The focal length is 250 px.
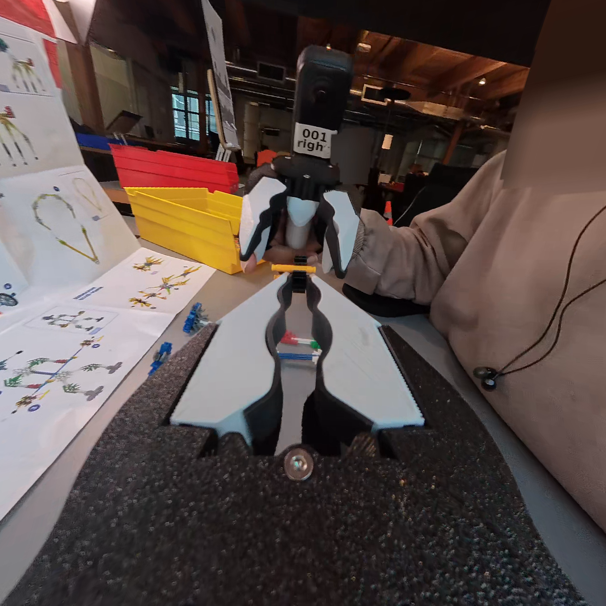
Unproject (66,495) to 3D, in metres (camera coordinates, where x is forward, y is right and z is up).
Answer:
(0.156, -0.146, -0.118)

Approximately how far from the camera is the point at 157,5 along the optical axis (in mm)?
4017

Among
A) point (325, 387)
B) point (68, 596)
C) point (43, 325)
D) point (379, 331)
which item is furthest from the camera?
point (43, 325)

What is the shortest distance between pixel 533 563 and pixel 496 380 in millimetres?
272

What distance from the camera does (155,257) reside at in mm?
472

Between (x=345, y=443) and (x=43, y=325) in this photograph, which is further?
(x=43, y=325)

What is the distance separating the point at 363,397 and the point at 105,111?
6.207 meters

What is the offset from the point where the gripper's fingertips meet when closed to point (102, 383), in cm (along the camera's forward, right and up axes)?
(7.7, -18.1, -8.7)

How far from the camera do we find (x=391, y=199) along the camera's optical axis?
4081 millimetres

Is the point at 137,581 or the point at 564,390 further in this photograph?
the point at 564,390

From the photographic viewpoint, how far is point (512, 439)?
245 mm

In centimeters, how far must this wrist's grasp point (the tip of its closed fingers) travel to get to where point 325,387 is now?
8.9

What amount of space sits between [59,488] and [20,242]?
0.978 ft

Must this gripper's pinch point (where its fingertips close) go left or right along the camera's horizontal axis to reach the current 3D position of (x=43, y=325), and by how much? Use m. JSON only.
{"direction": "left", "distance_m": 0.287}

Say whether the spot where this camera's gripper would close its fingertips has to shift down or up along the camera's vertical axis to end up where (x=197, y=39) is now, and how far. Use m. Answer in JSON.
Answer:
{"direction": "up", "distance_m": 4.923}

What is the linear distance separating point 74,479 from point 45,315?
0.223 meters

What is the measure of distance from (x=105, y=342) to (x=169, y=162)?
0.574 m

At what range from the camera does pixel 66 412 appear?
202 mm

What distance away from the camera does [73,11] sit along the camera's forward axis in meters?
0.438

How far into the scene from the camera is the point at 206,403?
0.224 feet

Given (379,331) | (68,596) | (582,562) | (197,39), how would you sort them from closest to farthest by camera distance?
(68,596)
(379,331)
(582,562)
(197,39)

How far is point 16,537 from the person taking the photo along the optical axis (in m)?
0.137

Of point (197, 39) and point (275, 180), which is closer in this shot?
point (275, 180)

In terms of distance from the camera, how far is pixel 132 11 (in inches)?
163.28

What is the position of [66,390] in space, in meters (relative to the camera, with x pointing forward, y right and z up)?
(0.218, -0.203, -0.075)

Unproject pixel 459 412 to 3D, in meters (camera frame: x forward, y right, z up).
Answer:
(0.067, 0.041, -0.029)
